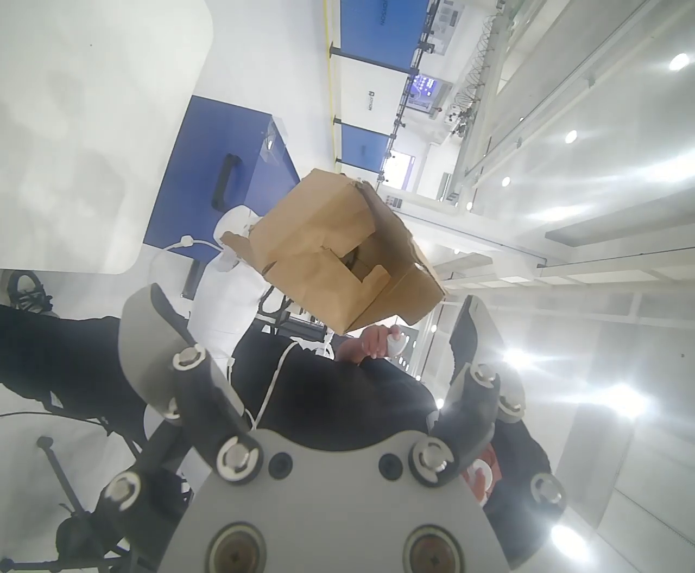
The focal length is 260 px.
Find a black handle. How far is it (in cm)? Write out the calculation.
Position in the image: (232, 160)
Endpoints: (218, 211), (232, 154)
Apparent span = √((232 − 218)² + (211 − 154)²) = 59 px
True span ≈ 14.2 cm
Distance = focal length × true span ÷ apparent span = 260 × 14.2 ÷ 59 = 62.6 cm
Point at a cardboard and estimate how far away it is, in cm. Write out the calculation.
Position in the image: (332, 223)
Endpoints: (294, 300), (394, 213)
Apparent span = √((394 − 294)² + (300 − 213)²) = 133 px
True span ≈ 8.3 cm
Distance = focal length × true span ÷ apparent span = 260 × 8.3 ÷ 133 = 16.2 cm
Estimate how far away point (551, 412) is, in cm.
440.8
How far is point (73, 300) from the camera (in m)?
1.070
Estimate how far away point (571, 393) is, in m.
4.240
